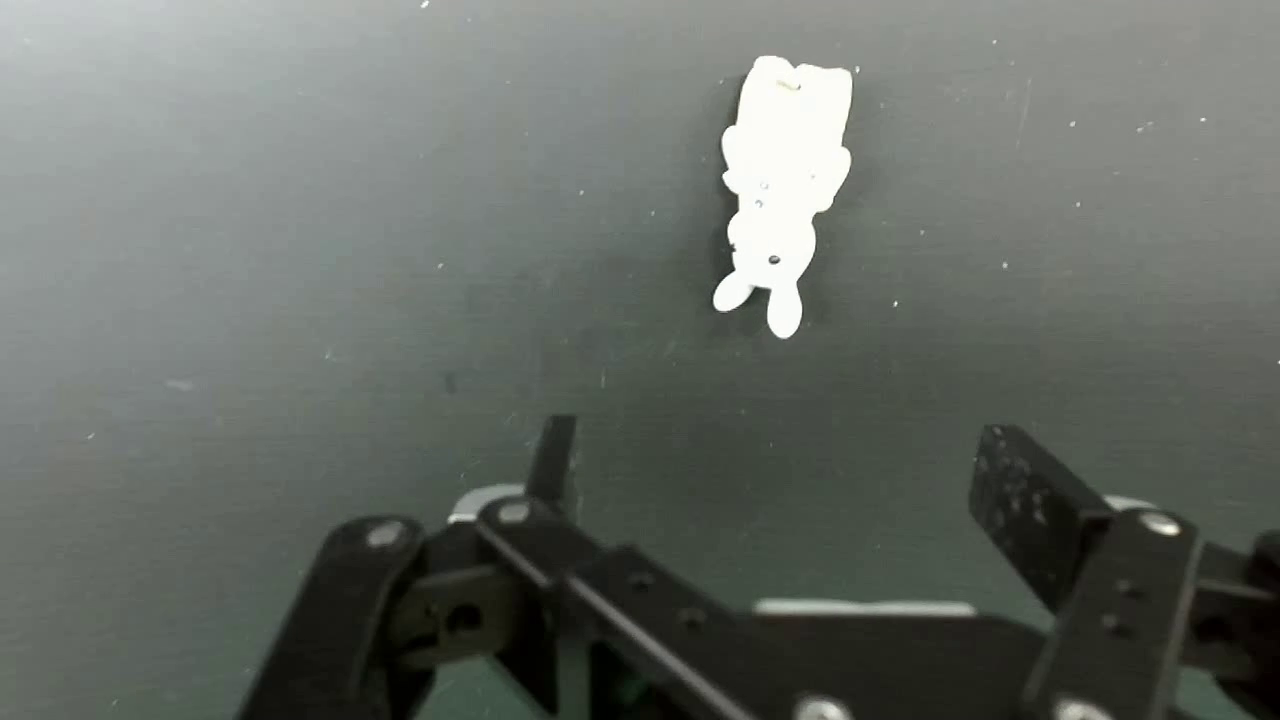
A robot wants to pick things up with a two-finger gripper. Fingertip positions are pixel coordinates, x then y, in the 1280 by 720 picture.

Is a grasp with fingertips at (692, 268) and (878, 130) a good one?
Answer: Yes

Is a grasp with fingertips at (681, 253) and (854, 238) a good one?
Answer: Yes

